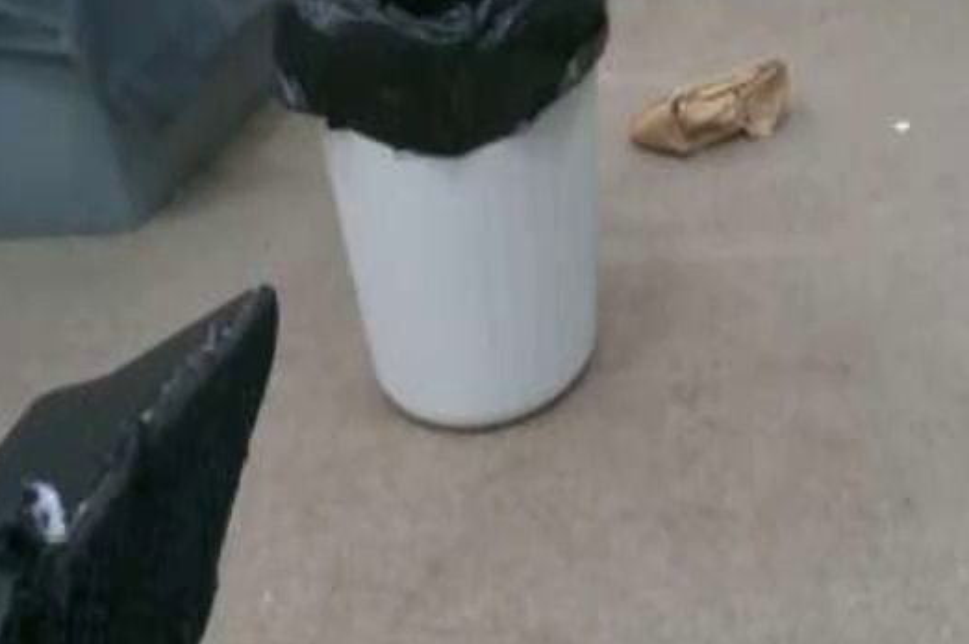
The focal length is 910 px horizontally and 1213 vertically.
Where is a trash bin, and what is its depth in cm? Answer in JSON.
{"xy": [445, 36], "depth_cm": 57.0}
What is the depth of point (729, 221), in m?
0.92
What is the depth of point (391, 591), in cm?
58.8
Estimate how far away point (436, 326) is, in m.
0.67
